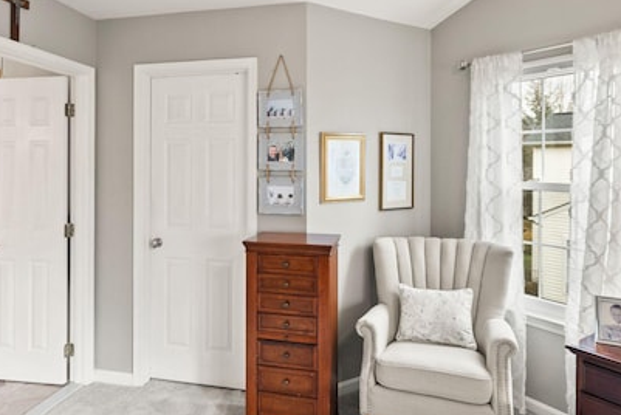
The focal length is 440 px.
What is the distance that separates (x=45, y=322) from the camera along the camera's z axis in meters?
2.82

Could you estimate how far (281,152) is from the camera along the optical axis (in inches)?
105

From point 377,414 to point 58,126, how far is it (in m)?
2.53

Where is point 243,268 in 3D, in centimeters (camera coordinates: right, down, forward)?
(-44, 38, 283)

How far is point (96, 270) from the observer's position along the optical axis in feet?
9.51

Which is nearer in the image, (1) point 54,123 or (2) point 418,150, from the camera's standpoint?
(1) point 54,123

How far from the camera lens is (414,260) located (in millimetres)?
2807

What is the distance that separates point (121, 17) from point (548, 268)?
3145 mm

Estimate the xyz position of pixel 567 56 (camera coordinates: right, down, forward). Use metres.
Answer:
(1.40, -0.84, 2.46)

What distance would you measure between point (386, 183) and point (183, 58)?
1.58 m

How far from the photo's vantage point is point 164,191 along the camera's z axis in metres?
2.84

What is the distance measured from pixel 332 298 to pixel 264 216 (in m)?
0.67

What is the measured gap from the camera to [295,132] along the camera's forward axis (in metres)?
2.64

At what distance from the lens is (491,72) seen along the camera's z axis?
2.73 m

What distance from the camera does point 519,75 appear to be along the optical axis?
8.67ft

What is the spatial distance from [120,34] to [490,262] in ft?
8.94

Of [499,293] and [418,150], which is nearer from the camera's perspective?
[499,293]

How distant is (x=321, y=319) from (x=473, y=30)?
210 centimetres

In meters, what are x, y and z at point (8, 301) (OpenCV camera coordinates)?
(-2.01, 0.62, 2.82)

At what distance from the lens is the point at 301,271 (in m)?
2.27
